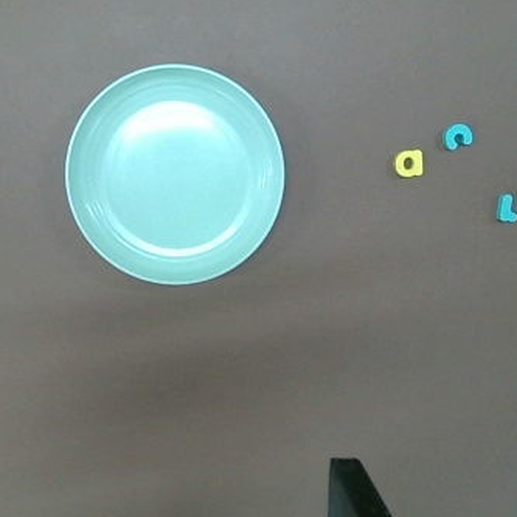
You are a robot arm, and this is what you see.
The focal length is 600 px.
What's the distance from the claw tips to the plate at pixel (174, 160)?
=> approx. 42.0 cm
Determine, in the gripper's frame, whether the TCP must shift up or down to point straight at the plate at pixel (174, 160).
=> up
